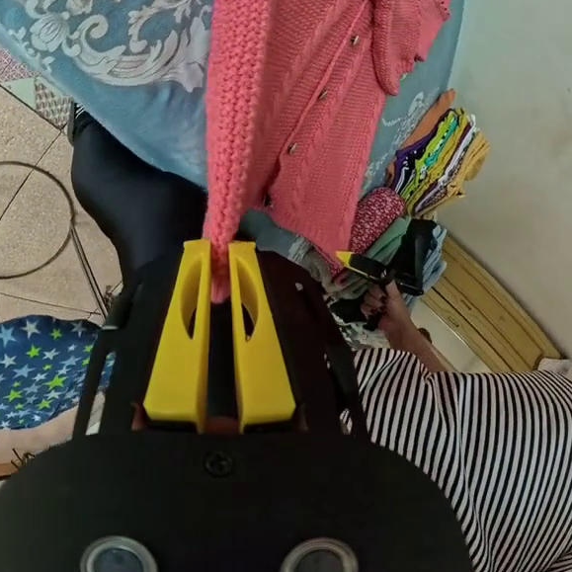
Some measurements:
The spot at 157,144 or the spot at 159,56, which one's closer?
the spot at 159,56
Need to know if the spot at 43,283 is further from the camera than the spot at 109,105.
yes
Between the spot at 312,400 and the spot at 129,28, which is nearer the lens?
the spot at 312,400
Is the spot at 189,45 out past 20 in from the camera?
no
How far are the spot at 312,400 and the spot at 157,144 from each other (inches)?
around 13.8 in
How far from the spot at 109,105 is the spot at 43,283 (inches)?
around 47.7 in
